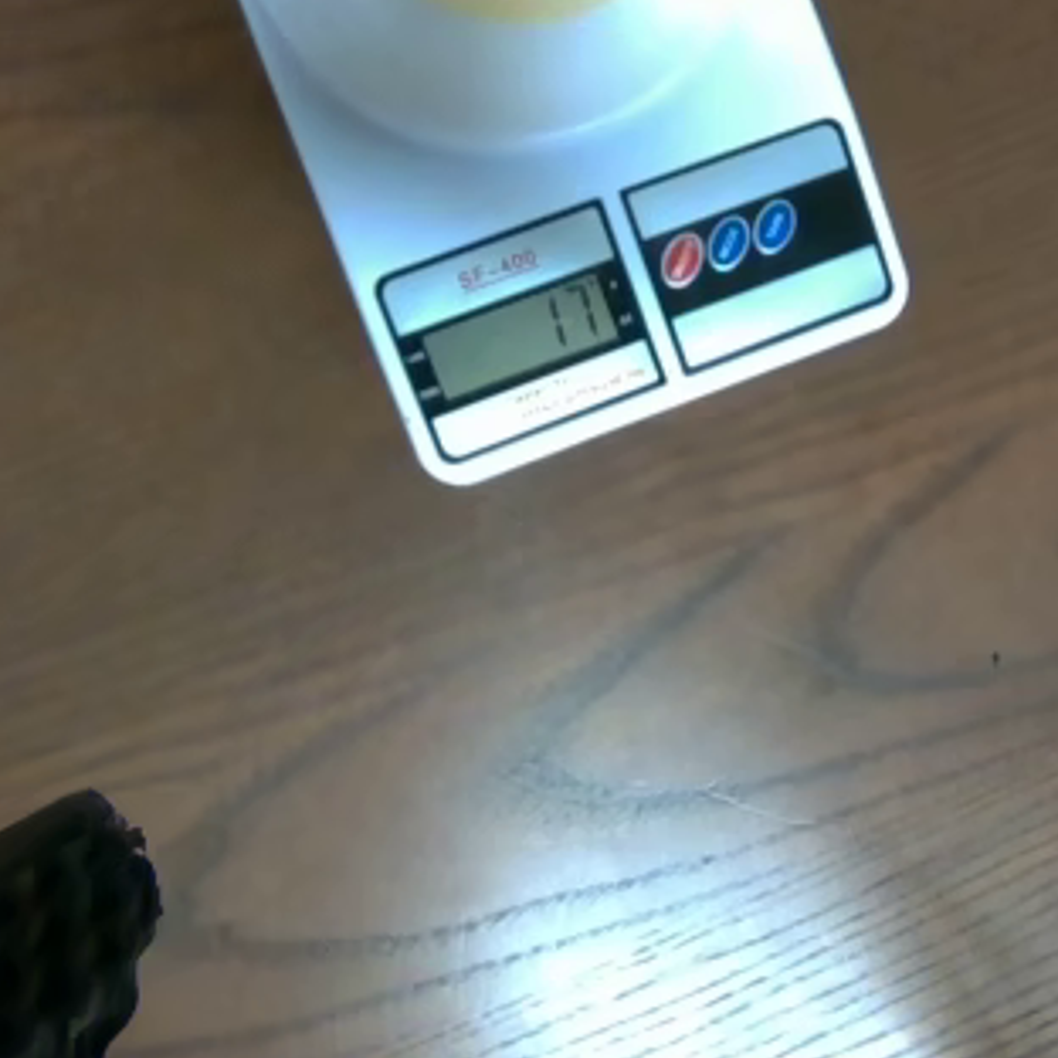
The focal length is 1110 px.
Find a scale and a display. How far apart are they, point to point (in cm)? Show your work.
Scale: pixel (588, 164), depth ≈ 30.8 cm
Display: pixel (544, 327), depth ≈ 31.0 cm
Difference in the image plane ≈ 4.7 cm
Depth difference = 31.0 - 30.8 = 0.2 cm
Total distance = √(difference in the image plane² + depth difference²) = √(4.7² + 0.2²) = 4.7 cm
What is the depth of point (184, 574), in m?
0.316
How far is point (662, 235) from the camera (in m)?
0.312
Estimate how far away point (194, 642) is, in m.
0.315
